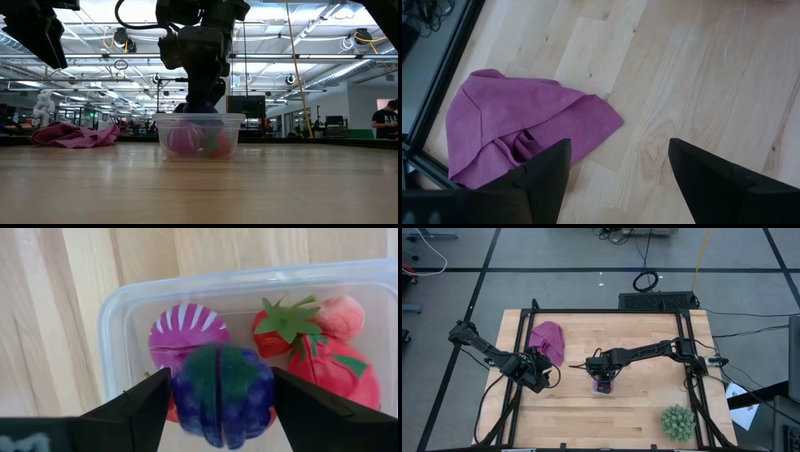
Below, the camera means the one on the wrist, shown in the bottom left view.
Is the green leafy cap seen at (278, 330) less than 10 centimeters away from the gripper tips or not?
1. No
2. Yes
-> 2.
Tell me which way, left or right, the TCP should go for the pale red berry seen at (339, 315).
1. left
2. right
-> 2.
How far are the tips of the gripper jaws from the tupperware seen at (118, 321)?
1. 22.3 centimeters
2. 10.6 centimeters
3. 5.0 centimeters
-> 2.
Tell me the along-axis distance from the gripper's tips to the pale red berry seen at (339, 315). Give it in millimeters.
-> 17 millimeters
